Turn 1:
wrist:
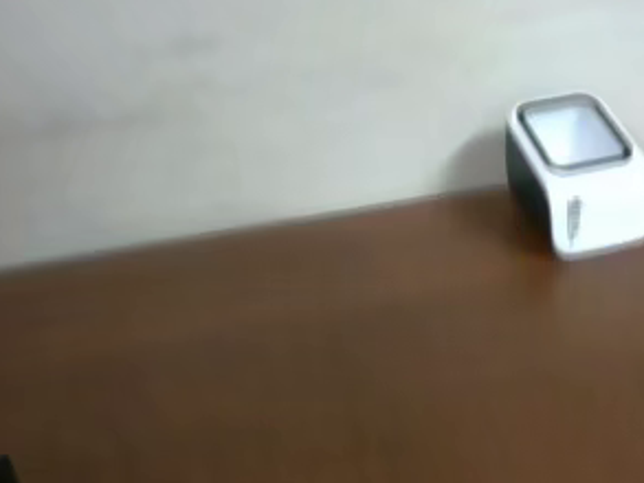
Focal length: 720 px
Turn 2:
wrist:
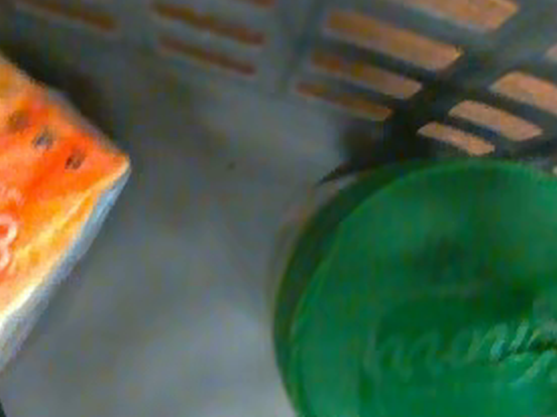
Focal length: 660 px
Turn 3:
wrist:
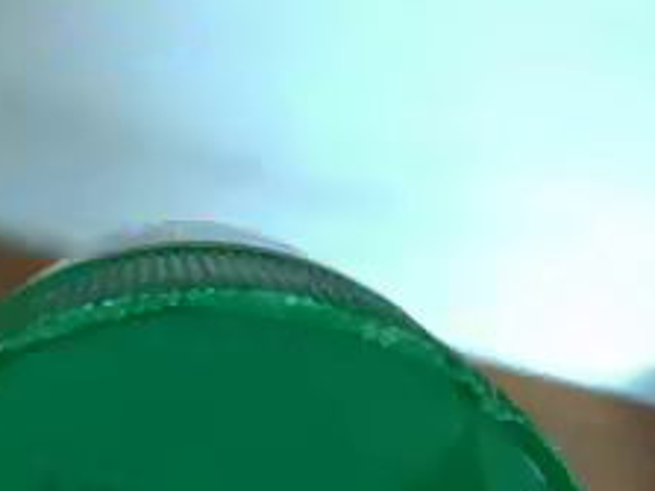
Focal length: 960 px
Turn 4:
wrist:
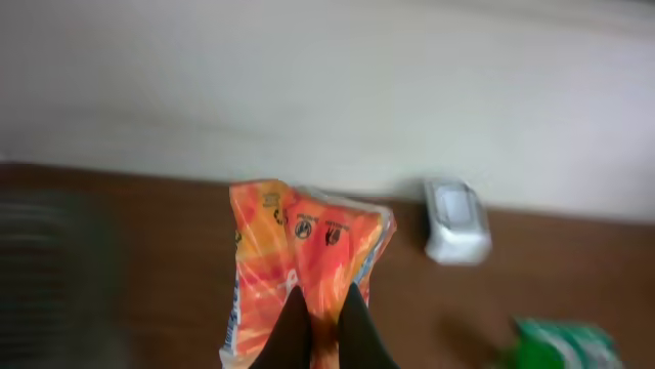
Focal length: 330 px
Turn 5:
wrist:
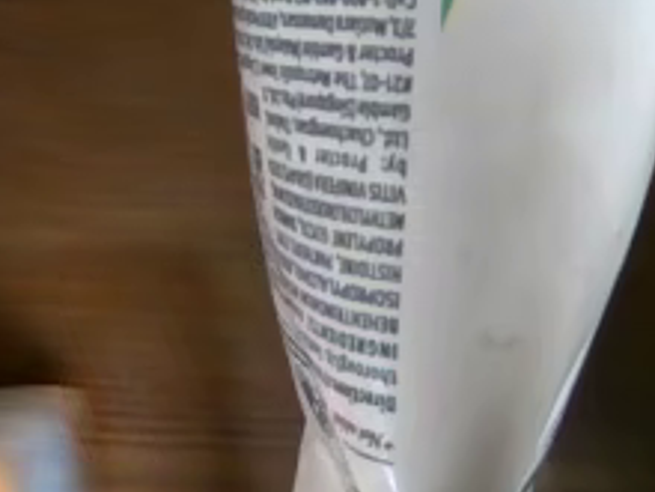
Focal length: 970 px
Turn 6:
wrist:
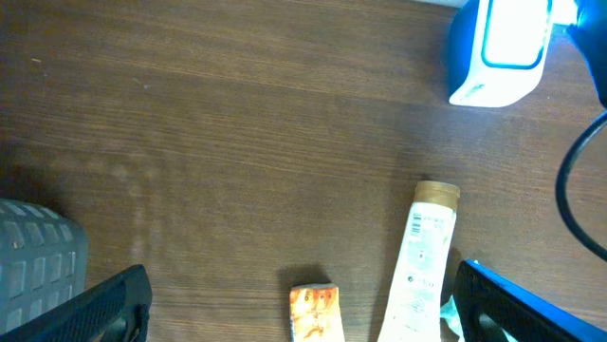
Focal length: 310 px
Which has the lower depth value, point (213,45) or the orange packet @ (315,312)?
The orange packet @ (315,312).
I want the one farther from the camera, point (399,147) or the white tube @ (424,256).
Point (399,147).
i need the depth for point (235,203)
~0.36m.
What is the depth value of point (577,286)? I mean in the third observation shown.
~0.68m.
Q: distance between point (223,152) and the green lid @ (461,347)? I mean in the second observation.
~0.10m.
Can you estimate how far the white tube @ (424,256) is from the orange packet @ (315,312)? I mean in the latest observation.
~0.13m.
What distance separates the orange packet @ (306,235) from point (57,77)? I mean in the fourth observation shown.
~0.56m.
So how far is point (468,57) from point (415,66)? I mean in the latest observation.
~0.07m.
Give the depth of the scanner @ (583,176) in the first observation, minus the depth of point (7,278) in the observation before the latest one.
0.38m.
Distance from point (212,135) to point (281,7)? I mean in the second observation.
~0.07m.
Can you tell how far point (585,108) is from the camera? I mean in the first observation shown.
~0.59m.
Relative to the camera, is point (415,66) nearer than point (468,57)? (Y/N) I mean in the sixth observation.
N.
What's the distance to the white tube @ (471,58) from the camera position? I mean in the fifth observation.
~0.07m.
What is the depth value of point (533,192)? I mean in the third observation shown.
~0.63m.
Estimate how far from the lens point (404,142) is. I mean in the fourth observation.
~0.57m.
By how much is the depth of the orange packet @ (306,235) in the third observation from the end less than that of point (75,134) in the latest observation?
0.26m.
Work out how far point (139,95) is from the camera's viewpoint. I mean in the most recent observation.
~0.37m.
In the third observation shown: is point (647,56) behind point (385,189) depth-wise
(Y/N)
N.
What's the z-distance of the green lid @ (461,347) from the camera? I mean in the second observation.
~0.11m.
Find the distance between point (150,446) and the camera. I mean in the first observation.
~0.45m.
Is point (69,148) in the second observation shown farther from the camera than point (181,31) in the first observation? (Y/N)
N.
